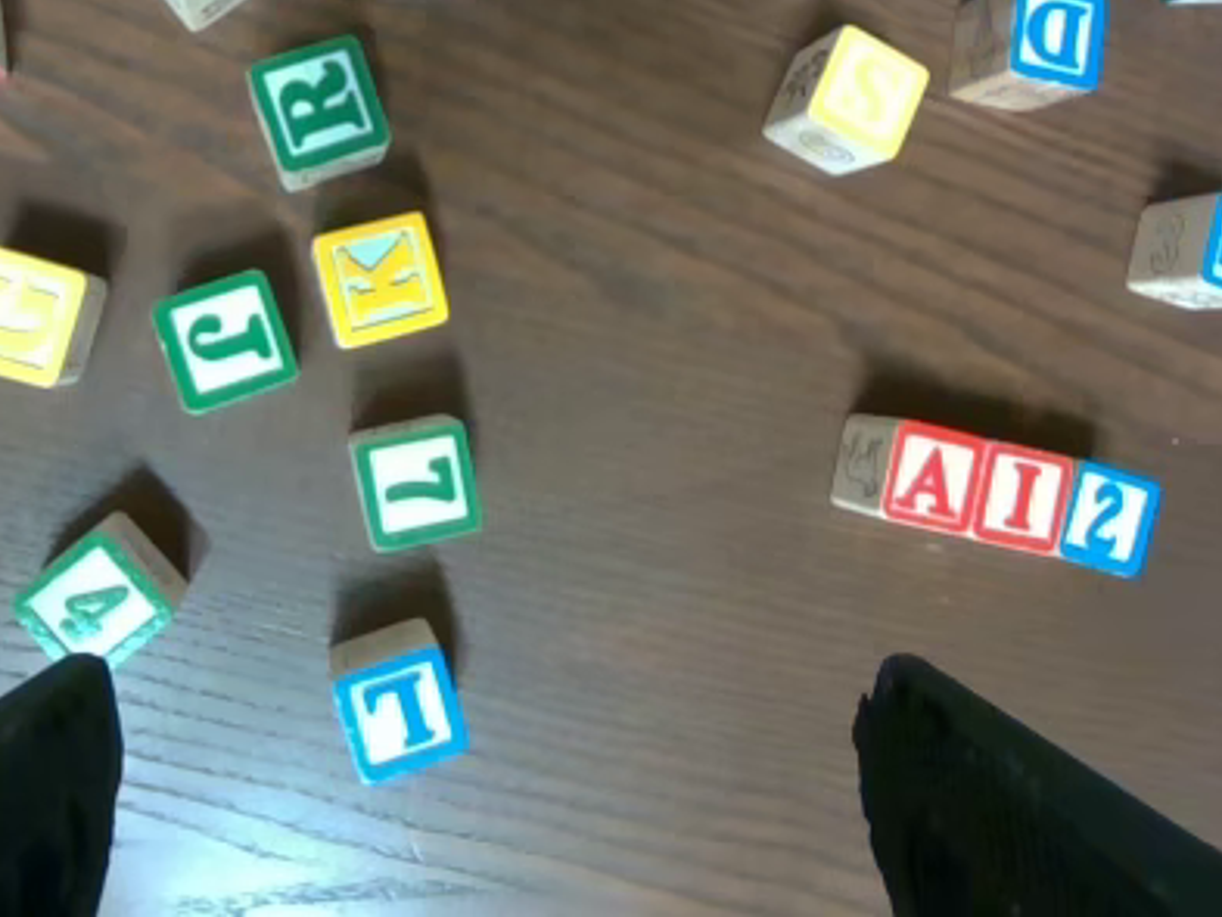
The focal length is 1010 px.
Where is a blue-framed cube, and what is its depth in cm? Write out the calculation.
Location: (1114, 498)
Opposite edges: (1099, 569), (1122, 475)
Size in the image = √((1122 − 1099)² + (569 − 475)²) = 97 px
Actual size ≈ 2.9 cm
Distance = focal length × actual size ÷ size in the image = 1010 × 2.9 ÷ 97 = 30.2 cm
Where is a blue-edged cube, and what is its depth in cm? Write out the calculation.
Location: (1217, 237)
Opposite edges: (1212, 197), (1212, 309)
Size in the image = 309 − 197 = 112 px
Actual size ≈ 3.5 cm
Distance = focal length × actual size ÷ size in the image = 1010 × 3.5 ÷ 112 = 31.6 cm
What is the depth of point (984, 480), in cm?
29.5
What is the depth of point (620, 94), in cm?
30.6
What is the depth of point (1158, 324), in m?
0.339
